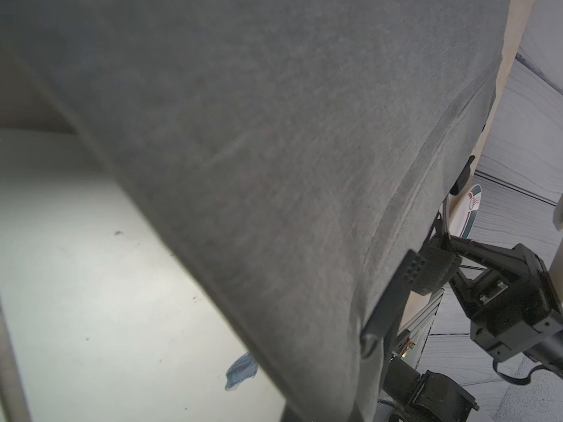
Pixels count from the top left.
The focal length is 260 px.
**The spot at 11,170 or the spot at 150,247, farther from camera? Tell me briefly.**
the spot at 150,247

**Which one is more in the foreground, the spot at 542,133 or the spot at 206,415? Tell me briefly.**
The spot at 206,415 is closer.

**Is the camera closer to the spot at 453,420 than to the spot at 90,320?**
No

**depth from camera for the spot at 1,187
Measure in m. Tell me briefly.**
About 0.096m.

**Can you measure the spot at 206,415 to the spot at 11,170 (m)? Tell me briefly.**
Estimated: 0.177m.

